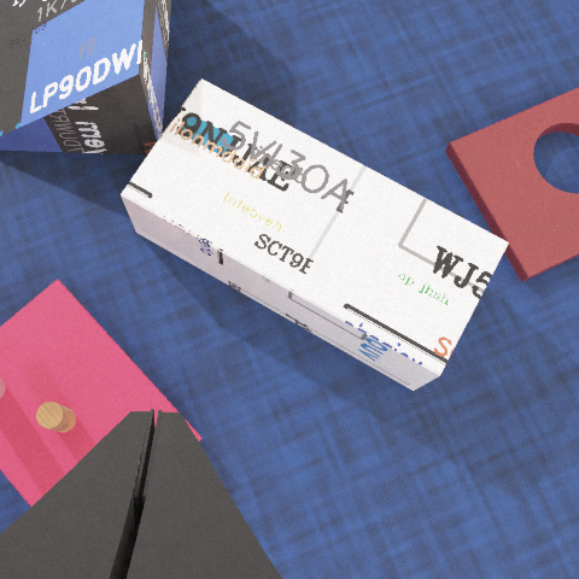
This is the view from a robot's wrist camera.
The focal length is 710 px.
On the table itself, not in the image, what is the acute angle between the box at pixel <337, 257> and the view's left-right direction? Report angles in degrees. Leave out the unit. 30
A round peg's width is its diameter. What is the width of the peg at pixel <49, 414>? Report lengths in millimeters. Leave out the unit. 9
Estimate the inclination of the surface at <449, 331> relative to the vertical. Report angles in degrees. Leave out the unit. 90
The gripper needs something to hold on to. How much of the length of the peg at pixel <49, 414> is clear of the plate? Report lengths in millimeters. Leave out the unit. 20
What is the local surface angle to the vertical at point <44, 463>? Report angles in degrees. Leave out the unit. 90
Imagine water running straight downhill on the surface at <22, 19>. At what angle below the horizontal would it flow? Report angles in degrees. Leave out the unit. 38
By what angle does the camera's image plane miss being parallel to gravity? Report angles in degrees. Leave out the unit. 74
